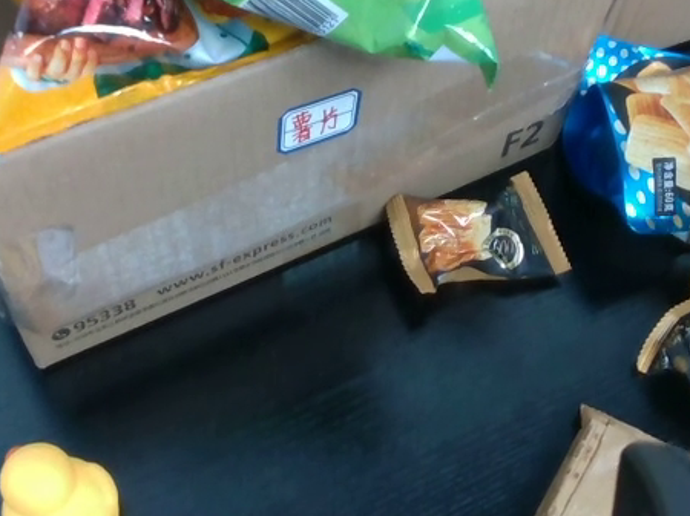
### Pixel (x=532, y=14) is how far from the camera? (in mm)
The camera is 421 millimeters from pixel (x=532, y=14).

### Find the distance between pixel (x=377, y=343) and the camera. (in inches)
It's about 18.4 inches away.

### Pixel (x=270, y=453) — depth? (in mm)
428 millimeters, roughly.

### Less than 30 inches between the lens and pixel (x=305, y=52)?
Yes

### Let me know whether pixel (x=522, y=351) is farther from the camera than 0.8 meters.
No

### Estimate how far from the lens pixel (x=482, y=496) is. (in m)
I'd say 0.423 meters.

